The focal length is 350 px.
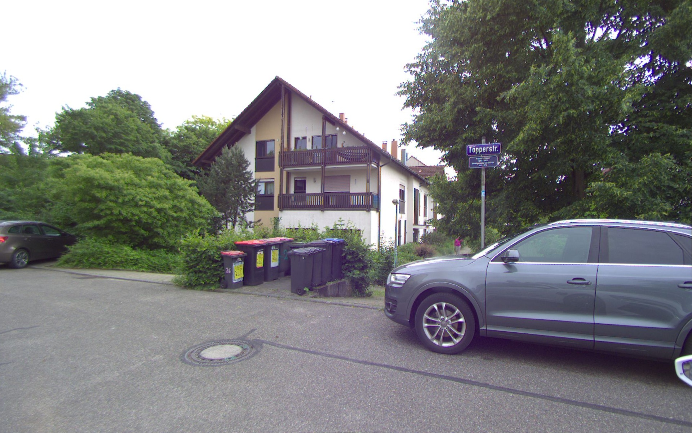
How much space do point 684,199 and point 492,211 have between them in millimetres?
4778

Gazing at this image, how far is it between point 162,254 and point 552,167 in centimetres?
1386

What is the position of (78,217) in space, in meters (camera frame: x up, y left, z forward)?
(0.08, 10.32, 13.57)

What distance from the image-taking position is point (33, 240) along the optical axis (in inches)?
484

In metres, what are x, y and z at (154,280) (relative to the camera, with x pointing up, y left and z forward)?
(-1.52, 5.05, 9.23)

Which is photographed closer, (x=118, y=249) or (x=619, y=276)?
(x=619, y=276)

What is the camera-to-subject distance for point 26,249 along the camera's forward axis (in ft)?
38.9

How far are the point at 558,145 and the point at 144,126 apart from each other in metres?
35.5

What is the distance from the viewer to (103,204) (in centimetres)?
1254

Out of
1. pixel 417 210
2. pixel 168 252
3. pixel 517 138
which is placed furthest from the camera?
pixel 417 210

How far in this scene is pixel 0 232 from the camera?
1108 centimetres

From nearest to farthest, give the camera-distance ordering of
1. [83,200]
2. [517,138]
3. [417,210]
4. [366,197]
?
[517,138]
[83,200]
[366,197]
[417,210]

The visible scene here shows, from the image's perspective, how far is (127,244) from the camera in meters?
13.5

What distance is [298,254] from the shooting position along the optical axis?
7.69 metres

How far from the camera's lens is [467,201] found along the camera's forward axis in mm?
12726

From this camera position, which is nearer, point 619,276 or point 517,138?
point 619,276

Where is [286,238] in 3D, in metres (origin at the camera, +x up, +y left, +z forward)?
(-0.53, 1.75, 10.02)

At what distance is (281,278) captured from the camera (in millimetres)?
9359

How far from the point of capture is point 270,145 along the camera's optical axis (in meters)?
29.0

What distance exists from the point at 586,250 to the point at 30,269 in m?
14.0

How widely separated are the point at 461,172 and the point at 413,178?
19.9 metres

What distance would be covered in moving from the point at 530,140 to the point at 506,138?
1.22 metres

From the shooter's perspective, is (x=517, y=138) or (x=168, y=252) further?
(x=168, y=252)
